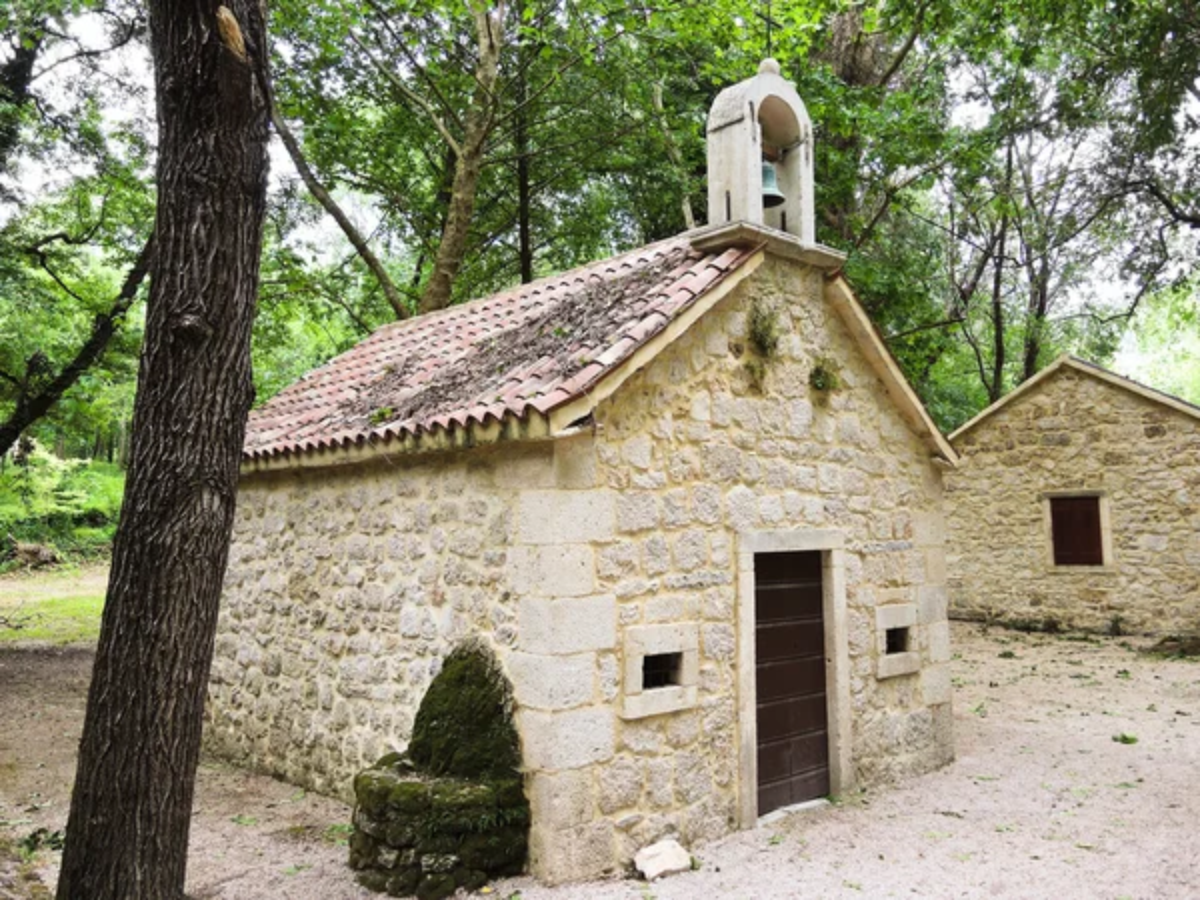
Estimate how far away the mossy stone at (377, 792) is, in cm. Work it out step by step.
Opposite edges: (382, 770), (366, 815)
True span ≈ 25.8 cm
Span in the image = sqrt((382 - 366)^2 + (815 - 770)^2) = 48 px
Focal length ≈ 860 px
Distance from the camera = focal length * true span / span in the image = 860 * 25.8 / 48 = 462.2 cm
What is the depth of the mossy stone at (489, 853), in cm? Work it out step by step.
Opposite edges: (458, 850), (528, 850)
True span ≈ 37.3 cm
Span in the image = 528 - 458 = 70 px
Distance from the camera = focal length * true span / span in the image = 860 * 37.3 / 70 = 458.3 cm
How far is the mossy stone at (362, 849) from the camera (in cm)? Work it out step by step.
Opposite edges: (358, 830), (358, 869)
True span ≈ 22.0 cm
Span in the image = 869 - 830 = 39 px
Distance from the camera = focal length * true span / span in the image = 860 * 22.0 / 39 = 485.1 cm
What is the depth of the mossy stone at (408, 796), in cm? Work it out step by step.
Opposite edges: (388, 799), (428, 799)
True span ≈ 21.5 cm
Span in the image = 428 - 388 = 40 px
Distance from the camera = focal length * true span / span in the image = 860 * 21.5 / 40 = 462.2 cm
